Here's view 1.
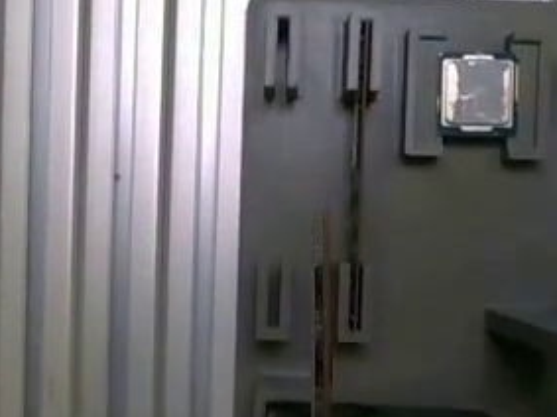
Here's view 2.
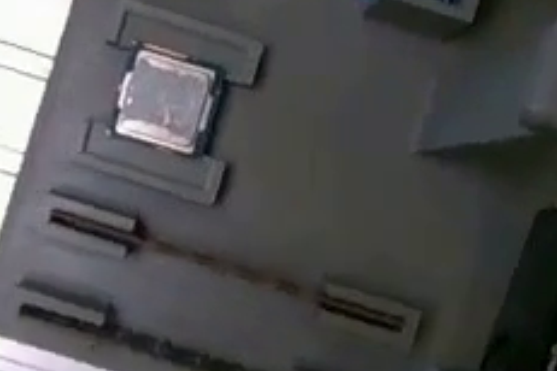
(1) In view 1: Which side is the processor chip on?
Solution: Right
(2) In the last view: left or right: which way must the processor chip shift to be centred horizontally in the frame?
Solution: Right
